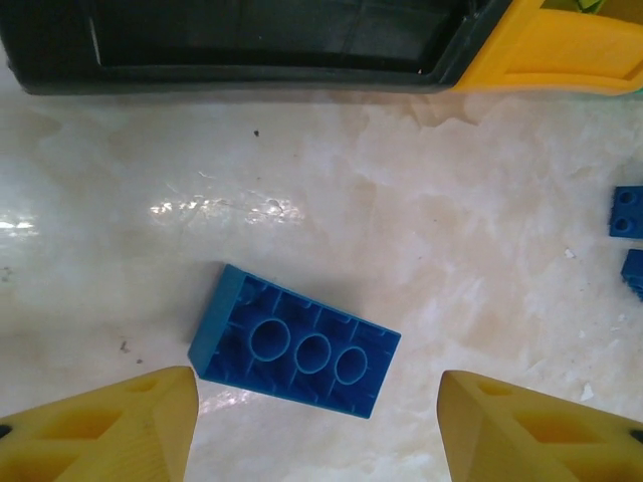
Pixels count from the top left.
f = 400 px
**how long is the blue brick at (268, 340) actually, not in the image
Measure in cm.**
~6.5 centimeters

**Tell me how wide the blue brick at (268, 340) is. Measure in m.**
~0.031 meters

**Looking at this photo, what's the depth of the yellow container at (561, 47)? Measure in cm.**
~13.9 centimeters

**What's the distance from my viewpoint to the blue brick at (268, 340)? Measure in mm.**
~121 millimeters

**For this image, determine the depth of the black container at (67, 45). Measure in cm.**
~7.4 centimeters

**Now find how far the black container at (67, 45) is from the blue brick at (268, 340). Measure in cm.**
~8.8 centimeters

